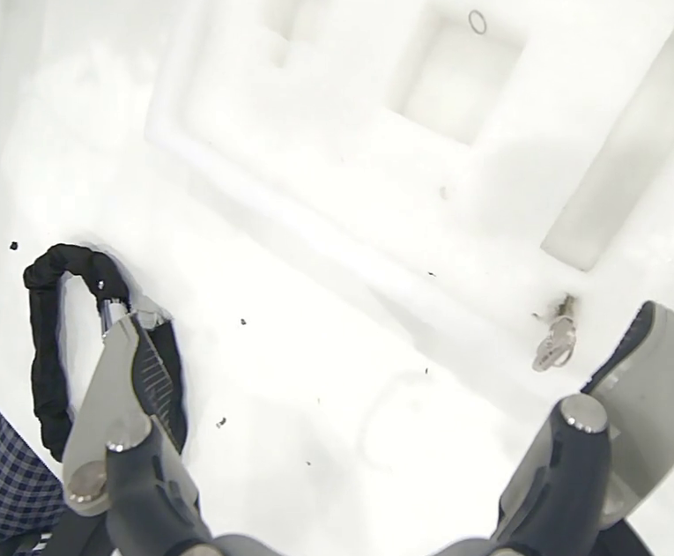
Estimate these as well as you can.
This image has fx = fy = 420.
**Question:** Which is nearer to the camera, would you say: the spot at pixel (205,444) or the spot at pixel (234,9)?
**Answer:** the spot at pixel (234,9)

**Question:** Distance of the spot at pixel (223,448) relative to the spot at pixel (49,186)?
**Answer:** 11 inches

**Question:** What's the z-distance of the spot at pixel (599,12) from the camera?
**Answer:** 6 inches

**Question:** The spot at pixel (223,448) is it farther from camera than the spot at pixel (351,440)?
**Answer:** yep

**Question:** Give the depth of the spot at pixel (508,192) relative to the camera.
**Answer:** 7 inches

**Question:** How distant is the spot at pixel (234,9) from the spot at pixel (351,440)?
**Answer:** 10 inches

